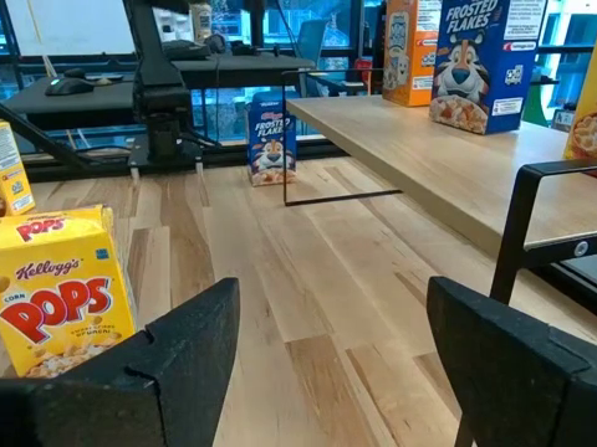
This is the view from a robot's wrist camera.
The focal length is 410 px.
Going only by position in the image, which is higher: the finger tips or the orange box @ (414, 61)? The orange box @ (414, 61).
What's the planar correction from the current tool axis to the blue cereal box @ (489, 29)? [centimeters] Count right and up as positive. [13.7, 8.8]
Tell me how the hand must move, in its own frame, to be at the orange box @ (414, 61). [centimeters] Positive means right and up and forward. [11.3, 6.8, 37.9]
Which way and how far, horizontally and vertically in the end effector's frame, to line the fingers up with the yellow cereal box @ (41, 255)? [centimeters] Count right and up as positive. [-15.9, -4.2]
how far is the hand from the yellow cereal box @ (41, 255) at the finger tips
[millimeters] 199
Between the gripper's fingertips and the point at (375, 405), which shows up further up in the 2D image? The gripper's fingertips.
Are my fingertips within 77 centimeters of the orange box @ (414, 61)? Yes.
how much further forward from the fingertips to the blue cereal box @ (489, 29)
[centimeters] 25.3
